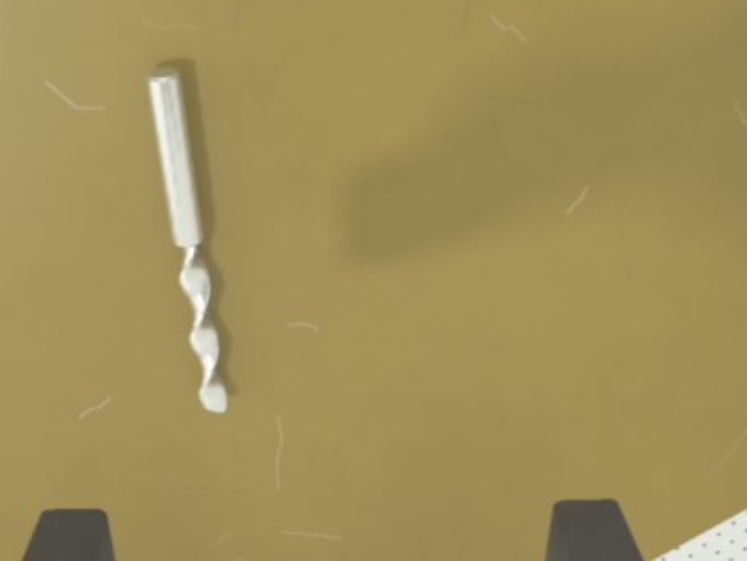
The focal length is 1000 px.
> Along the approach direction, how far must the gripper still advance to reach the drill bit, in centimeters? Return JSON.
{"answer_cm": 6.1}
> Within 1.3 cm, is the end effector aimed at the drill bit? Return JSON.
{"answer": false}
